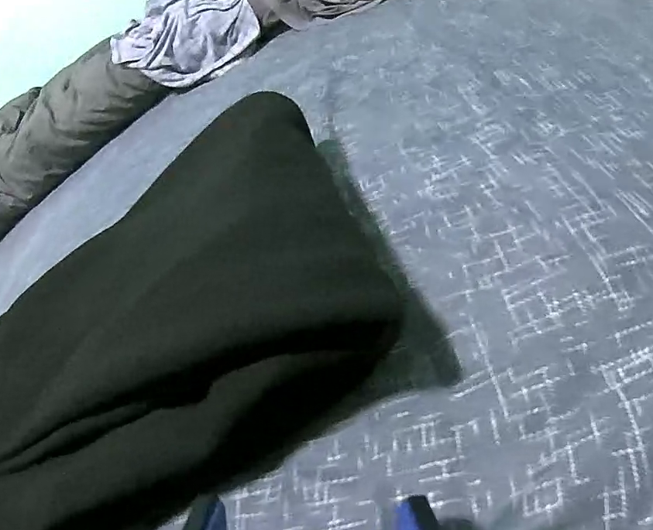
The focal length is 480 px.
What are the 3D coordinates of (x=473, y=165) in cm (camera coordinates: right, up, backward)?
(7.1, 5.1, -22.3)

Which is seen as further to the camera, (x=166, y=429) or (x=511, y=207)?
(x=511, y=207)

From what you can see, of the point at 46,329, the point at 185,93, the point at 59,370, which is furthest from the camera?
the point at 185,93

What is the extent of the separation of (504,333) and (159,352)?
0.386 feet

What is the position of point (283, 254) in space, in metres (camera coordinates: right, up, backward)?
(-0.015, 0.004, -0.166)

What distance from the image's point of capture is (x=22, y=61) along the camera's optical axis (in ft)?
3.372

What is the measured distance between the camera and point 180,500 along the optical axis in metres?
0.162

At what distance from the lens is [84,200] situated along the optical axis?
24.07 inches

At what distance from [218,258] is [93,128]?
0.763 meters

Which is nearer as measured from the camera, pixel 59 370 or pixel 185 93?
pixel 59 370

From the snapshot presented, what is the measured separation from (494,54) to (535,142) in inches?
5.38

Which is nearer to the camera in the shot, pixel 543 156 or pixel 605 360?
pixel 605 360

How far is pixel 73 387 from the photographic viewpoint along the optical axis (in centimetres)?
17.2

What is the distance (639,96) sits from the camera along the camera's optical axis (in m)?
0.205

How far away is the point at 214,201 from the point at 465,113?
0.152 metres

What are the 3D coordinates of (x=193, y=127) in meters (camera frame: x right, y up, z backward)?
(-0.157, 0.175, -0.553)

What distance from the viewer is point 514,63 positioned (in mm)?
286

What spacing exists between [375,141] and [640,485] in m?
0.237

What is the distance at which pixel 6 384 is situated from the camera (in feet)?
0.819

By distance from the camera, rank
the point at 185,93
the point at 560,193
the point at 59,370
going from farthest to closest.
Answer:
the point at 185,93 > the point at 59,370 > the point at 560,193

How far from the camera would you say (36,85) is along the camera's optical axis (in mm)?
1079

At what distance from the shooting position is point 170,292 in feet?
0.565

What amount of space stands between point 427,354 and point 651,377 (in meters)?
0.078
